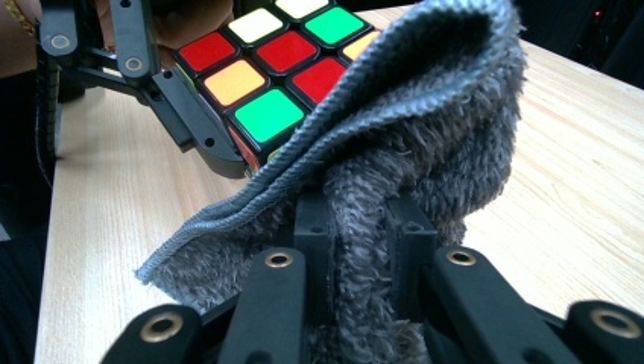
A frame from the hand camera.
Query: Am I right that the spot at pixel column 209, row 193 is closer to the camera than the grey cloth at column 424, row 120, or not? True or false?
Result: False.
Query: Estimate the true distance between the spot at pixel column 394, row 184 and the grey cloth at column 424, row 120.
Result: About 19 mm.
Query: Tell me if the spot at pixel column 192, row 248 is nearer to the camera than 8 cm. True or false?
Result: False.
